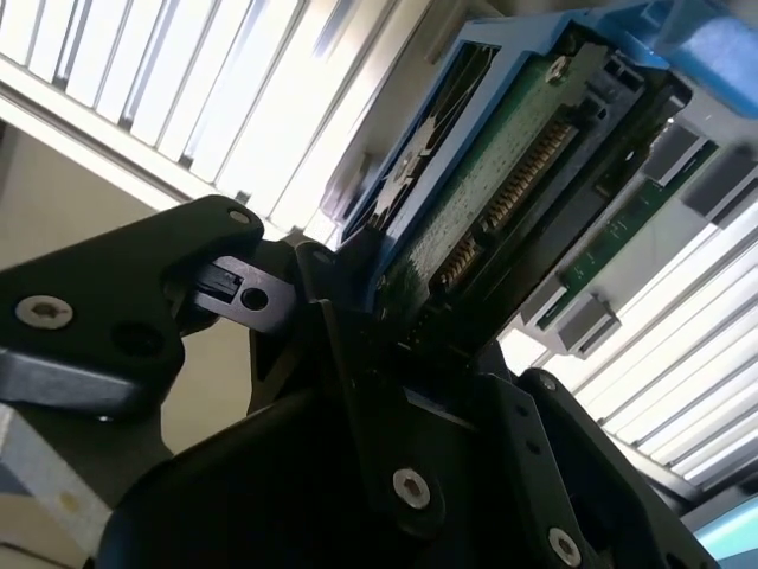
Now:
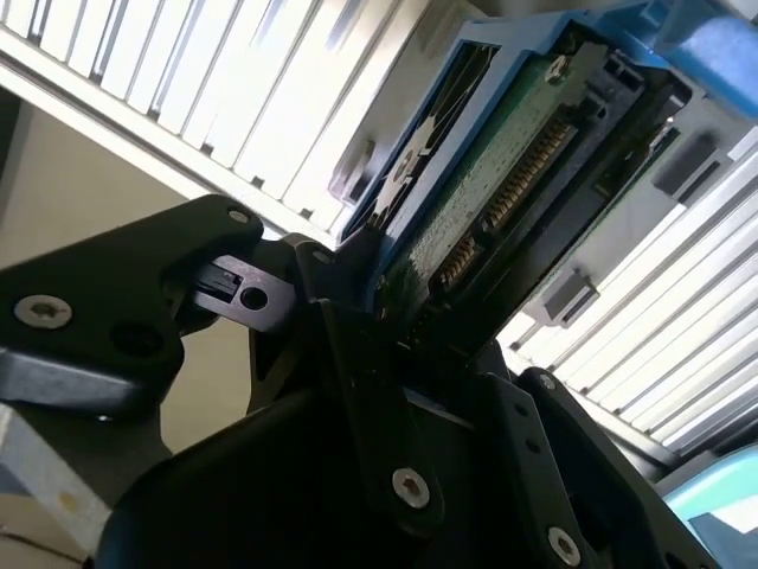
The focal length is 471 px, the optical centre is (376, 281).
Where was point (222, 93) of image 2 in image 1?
[201, 101]
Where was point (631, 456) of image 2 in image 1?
hidden
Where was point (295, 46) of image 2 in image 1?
[281, 49]
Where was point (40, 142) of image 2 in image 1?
[34, 145]
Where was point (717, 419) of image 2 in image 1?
[743, 452]
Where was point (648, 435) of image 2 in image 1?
[668, 468]
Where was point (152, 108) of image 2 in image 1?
[124, 116]
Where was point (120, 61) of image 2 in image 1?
[87, 65]
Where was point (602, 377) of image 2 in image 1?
[619, 408]
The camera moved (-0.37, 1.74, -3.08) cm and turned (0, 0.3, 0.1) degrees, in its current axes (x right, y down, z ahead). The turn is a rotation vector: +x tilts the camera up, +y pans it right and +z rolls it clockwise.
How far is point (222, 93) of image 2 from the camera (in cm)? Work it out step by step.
Same point in image 1: (201, 101)
Lens distortion: small
Corrected for the turn = (201, 101) rotated by (0, -0.3, -0.1) degrees = (198, 101)
Disparity in x = 198 - 222 = -24 px
Pixels from centre = 198 - 376 = -178 px
Depth = (focal length * move right - pixels from centre * move ahead) / disparity = (471 * (-0.37) - (-178) * (-3.08)) / (-24) = (-174.27 - 548.24) / (-24) = -722.51 / (-24) = 30.1 cm
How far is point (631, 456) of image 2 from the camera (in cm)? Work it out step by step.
Same point in image 1: hidden, so can't triangulate
Estimated depth ~ 43.2 cm
